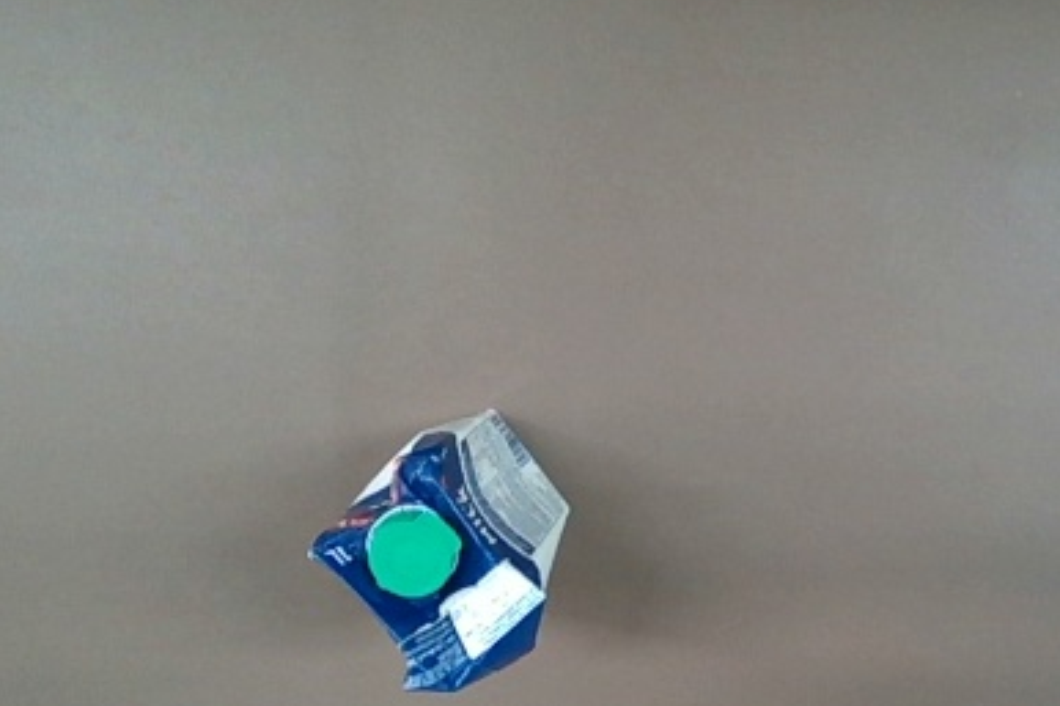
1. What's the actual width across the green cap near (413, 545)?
around 3.4 cm
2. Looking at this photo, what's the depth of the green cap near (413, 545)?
around 38.3 cm
